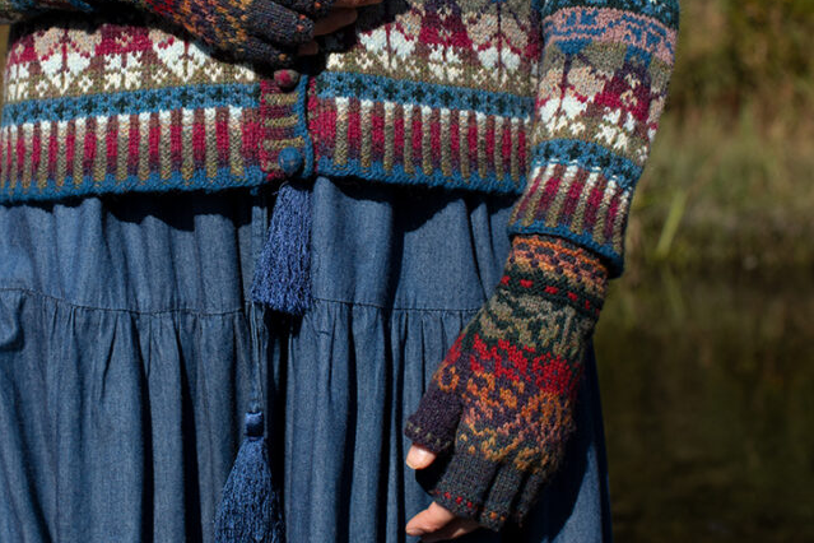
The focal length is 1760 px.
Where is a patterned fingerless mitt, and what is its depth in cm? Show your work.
Location: (512, 381)
Opposite edges: (461, 514), (566, 241)
Size in the image = √((566 - 461)² + (514 - 241)²) = 292 px
Physical size ≈ 19.4 cm
Depth = focal length · physical size / size in the image = 1760 · 19.4 / 292 = 116.9 cm
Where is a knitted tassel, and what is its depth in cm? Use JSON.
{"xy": [250, 504], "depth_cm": 119.7}
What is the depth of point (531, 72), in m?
1.291
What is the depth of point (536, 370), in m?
1.161
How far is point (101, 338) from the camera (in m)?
1.221
